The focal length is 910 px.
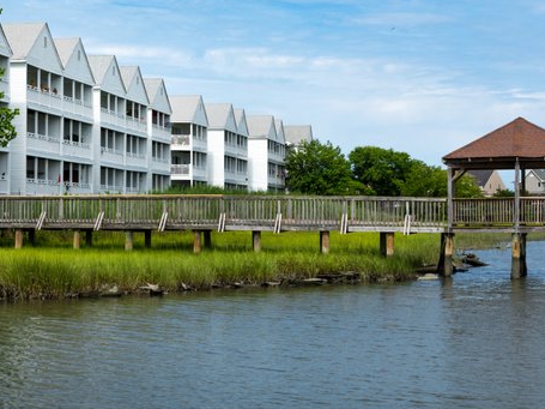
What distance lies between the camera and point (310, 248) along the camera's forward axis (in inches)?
1542

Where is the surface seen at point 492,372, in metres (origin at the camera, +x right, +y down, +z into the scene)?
(4.27, 3.25, 17.78)

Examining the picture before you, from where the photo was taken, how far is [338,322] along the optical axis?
24.1m

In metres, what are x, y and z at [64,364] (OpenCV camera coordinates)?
(-4.16, 3.18, 18.08)

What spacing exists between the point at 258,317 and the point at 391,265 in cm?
1284

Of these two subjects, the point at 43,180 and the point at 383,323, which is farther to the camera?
the point at 43,180

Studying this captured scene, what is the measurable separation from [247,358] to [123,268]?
12.2m

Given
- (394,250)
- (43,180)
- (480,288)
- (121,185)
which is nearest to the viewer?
(480,288)

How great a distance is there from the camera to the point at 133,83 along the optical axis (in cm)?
7494

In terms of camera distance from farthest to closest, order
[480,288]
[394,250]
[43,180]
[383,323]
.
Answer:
[43,180] → [394,250] → [480,288] → [383,323]

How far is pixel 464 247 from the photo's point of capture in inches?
2406

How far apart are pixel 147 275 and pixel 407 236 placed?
25.0m

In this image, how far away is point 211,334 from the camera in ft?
71.5

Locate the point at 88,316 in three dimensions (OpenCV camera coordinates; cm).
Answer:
(-501, 302, 2464)

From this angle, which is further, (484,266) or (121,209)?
(484,266)

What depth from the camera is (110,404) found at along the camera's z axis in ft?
48.5

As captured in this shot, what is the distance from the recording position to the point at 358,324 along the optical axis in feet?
77.7

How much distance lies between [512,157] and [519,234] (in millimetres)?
3514

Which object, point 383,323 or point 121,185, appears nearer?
point 383,323

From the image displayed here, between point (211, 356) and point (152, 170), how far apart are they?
61.1m

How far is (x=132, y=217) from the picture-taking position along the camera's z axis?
1479 inches

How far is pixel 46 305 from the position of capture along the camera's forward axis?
2674 centimetres

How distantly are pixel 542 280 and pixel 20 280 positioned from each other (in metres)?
21.6
